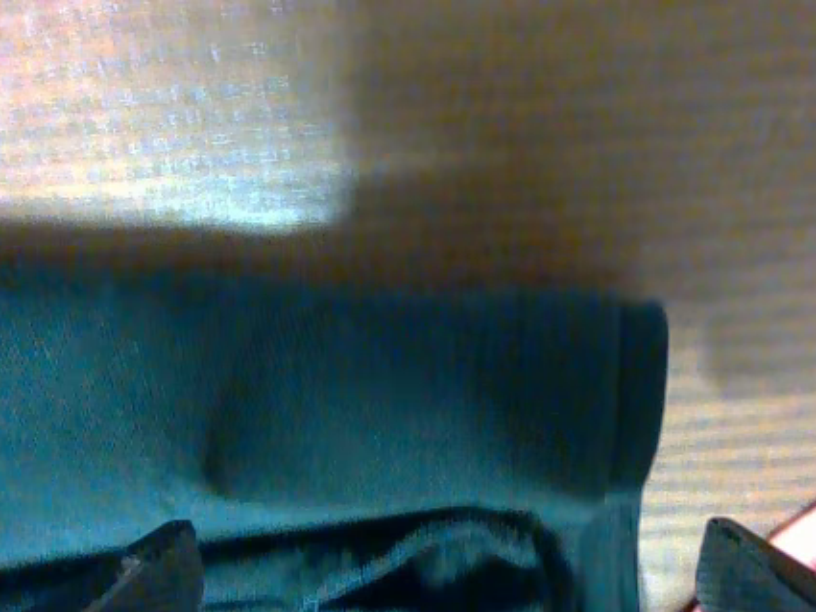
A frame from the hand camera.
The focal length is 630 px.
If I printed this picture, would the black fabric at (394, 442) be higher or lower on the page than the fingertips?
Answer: higher
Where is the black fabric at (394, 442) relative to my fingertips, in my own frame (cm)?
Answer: left by 1.0 cm; up by 0.5 cm; forward by 2.8 cm
